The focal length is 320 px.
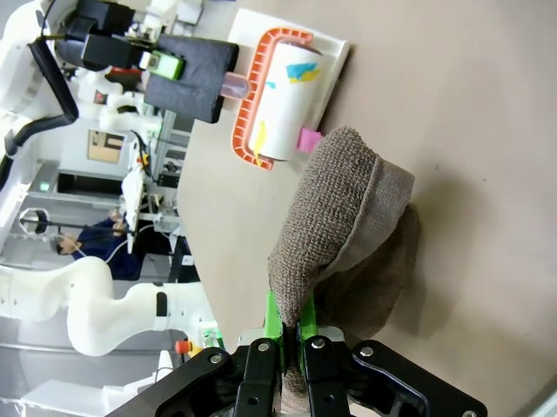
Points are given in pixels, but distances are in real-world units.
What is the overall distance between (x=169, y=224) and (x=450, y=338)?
7.110 feet

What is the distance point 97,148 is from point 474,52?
288.9cm

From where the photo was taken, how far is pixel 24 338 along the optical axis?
87.80 inches

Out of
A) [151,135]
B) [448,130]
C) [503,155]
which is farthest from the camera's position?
[151,135]

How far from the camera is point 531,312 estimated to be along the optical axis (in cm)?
12.6

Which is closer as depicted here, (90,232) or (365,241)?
(365,241)

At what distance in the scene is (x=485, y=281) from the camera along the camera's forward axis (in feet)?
0.51

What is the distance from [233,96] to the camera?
290 mm

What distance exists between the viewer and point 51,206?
374.5cm

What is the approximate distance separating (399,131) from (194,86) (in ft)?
0.66

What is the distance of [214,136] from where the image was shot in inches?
22.24

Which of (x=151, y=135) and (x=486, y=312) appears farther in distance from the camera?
(x=151, y=135)

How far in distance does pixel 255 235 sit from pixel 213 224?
15.1cm

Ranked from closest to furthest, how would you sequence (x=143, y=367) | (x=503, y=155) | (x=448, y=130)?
(x=503, y=155)
(x=448, y=130)
(x=143, y=367)

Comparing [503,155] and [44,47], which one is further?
[44,47]

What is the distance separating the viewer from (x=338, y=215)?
0.12m

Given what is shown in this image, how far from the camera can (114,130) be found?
1.70 meters

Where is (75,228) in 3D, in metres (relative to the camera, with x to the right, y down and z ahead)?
(-1.615, 0.112, 2.172)

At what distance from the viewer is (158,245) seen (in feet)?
7.88

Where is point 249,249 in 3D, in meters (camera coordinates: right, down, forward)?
(-0.037, 0.045, 0.406)

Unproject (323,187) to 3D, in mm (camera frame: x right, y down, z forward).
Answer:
(17, -11, 121)

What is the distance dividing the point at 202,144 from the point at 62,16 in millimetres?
392

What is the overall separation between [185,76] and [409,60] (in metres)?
0.21
